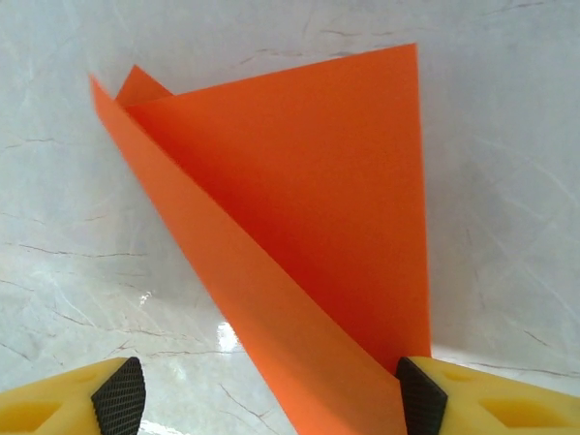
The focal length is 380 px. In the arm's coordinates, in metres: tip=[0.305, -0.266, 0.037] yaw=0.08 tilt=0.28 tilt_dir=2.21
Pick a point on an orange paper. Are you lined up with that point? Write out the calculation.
Orange paper: at (282, 178)
Going straight down, the gripper lands at: (276, 344)
Offset right in the picture ≈ 0.002 m
Offset up in the picture ≈ 0.046 m
Picture right, in the arm's axes = (cos(yaw), sin(yaw)) = (cos(0.08), sin(0.08)) = (0.997, 0.080)
Picture up, in the arm's axes = (-sin(yaw), cos(yaw)) = (-0.080, 0.997)
Move = offset right × picture right + offset up × picture up = 0.002 × (0.997, 0.080) + 0.046 × (-0.080, 0.997) = (-0.002, 0.046) m
Target = tip + move = (0.305, -0.266) + (-0.002, 0.046) = (0.303, -0.220) m
Distance to move = √((-0.002)² + 0.046²) = 0.046 m
Lined up (within 0.02 m)? 0.046 ≥ 0.02, so no
